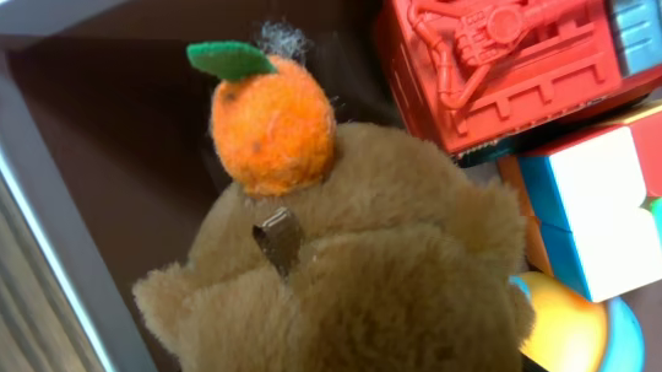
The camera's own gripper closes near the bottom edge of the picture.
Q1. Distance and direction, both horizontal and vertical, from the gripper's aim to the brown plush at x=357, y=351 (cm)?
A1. 0 centimetres to the left, 3 centimetres up

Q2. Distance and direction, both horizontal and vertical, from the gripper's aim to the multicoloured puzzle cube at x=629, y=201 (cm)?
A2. 7 centimetres to the right, 3 centimetres up

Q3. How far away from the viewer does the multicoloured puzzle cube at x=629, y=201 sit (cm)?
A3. approx. 12 centimetres

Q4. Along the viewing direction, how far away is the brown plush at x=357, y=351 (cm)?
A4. approx. 6 centimetres

